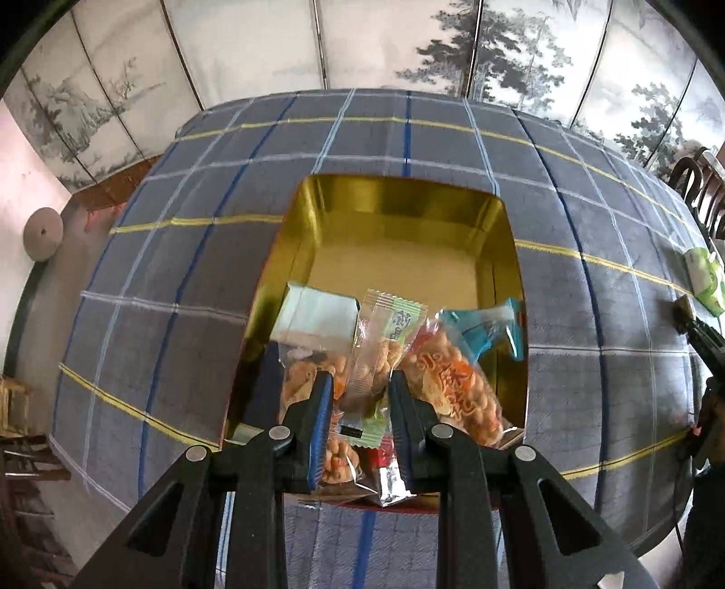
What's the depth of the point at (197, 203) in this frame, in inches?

11 inches.

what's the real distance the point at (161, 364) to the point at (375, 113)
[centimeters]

43 centimeters.

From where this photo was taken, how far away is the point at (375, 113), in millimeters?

354 millimeters.

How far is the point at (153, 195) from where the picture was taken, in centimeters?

31 centimeters.

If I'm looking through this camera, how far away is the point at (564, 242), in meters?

0.24 meters.

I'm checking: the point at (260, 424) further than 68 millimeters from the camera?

Yes.

